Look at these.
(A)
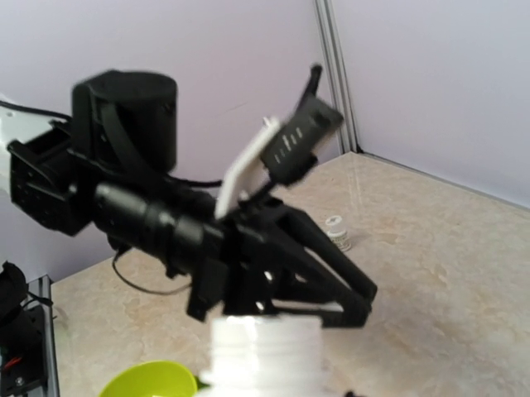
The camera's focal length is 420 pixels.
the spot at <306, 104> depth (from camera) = 23.6 centimetres
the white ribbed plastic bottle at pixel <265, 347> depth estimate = 8.0 centimetres
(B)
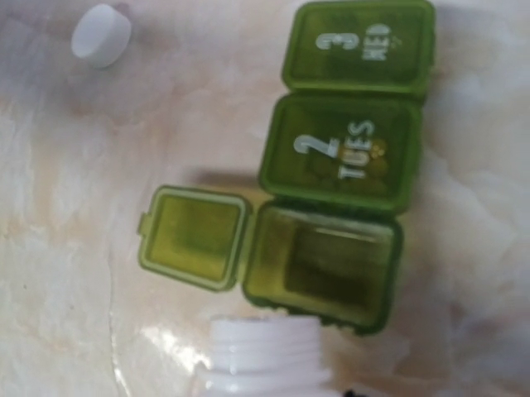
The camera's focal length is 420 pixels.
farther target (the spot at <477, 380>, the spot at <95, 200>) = the spot at <95, 200>
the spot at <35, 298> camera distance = 18.5 centimetres
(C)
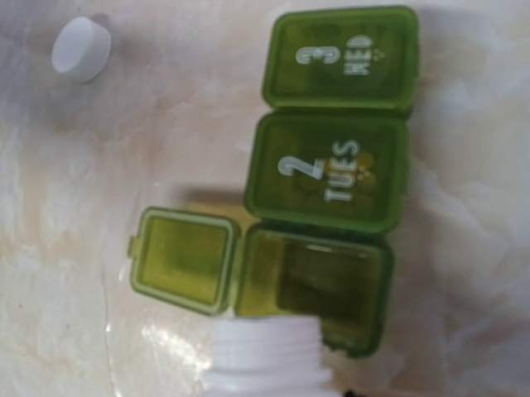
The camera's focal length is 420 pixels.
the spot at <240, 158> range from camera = 14.2 centimetres
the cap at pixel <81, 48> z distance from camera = 17.4 centimetres
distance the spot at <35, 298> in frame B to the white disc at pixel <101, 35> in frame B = 12.8 centimetres
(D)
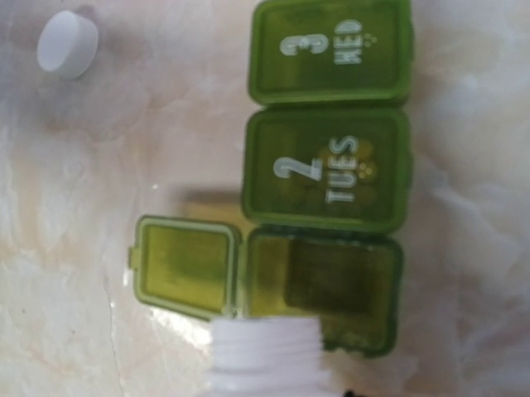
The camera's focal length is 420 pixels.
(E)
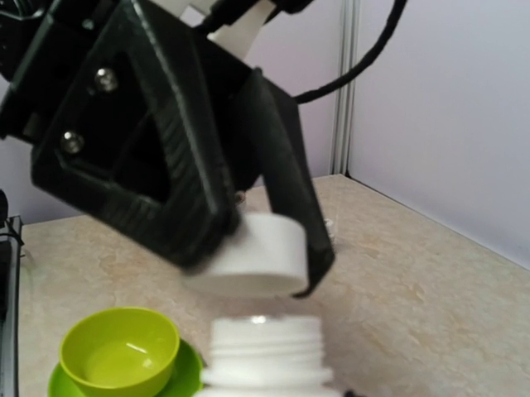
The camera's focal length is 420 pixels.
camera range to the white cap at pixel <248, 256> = 8.1 centimetres
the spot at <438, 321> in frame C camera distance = 10.6 centimetres
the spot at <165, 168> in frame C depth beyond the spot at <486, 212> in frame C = 5.2 centimetres
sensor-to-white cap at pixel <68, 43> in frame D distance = 16.4 centimetres
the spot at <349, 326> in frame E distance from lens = 48.6 centimetres
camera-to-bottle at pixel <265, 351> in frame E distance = 7.8 centimetres
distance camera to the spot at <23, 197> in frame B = 20.4 centimetres
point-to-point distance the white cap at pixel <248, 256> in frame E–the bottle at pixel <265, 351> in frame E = 1.9 centimetres
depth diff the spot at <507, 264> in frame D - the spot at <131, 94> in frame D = -6.3 centimetres
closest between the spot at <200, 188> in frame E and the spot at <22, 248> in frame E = the spot at <200, 188> in frame E
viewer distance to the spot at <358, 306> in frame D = 9.4 centimetres
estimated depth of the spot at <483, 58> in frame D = 10.4 centimetres
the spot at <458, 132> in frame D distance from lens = 10.7 centimetres
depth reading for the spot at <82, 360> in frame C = 16.4 centimetres
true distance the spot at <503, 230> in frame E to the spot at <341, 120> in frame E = 47.1 centimetres
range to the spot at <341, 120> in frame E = 100.7 centimetres
